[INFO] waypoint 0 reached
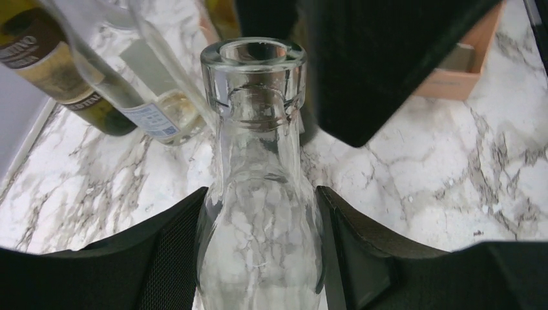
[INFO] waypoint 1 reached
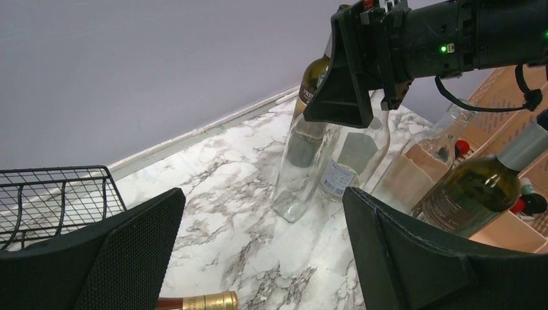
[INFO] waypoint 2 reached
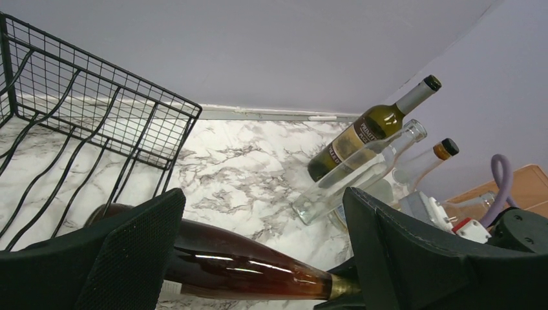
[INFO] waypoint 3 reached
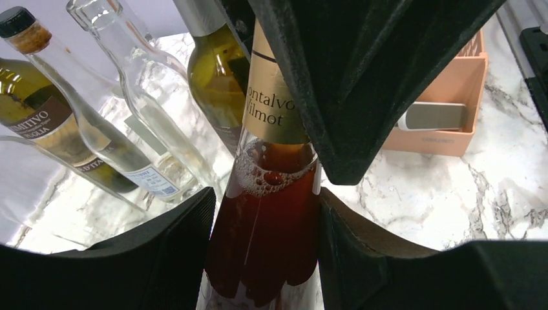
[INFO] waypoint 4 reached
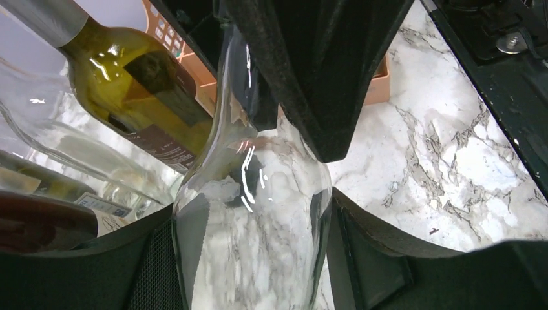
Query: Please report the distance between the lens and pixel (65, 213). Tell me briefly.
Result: Roughly 9.3 in.
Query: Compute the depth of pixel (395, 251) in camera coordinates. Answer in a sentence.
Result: Its depth is about 2.7 in.
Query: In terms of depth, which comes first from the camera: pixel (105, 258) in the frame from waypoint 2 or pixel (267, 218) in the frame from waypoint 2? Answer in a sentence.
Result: I'd say pixel (105, 258) in the frame from waypoint 2.
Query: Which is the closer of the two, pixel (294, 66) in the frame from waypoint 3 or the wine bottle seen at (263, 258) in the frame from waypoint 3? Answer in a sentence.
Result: I'd say pixel (294, 66) in the frame from waypoint 3.
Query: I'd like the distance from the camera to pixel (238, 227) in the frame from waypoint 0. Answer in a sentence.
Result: I'd estimate 3.6 in.
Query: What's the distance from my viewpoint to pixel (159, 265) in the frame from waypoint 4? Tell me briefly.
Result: About 3.2 in.
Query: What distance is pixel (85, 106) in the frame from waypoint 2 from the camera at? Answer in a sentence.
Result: I'd estimate 15.9 in.
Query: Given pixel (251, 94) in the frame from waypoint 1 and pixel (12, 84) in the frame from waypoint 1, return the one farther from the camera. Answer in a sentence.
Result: Pixel (251, 94) in the frame from waypoint 1 is further.
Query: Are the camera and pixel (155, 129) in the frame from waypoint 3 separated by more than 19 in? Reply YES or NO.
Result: NO.
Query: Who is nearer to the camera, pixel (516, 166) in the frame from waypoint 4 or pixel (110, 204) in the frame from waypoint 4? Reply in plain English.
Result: Pixel (516, 166) in the frame from waypoint 4, by the look of it.
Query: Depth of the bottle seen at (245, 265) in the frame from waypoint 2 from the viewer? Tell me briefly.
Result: 10.3 in.
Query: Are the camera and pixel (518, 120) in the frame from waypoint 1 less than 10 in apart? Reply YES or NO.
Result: NO.
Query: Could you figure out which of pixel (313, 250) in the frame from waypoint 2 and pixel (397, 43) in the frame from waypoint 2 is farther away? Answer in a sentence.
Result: Pixel (397, 43) in the frame from waypoint 2 is more distant.
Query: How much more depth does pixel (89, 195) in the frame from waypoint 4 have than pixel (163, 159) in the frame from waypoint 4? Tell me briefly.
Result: Around 2.9 in deeper.
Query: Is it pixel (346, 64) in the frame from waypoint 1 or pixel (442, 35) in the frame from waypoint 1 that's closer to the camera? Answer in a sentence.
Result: Pretty sure it's pixel (442, 35) in the frame from waypoint 1.
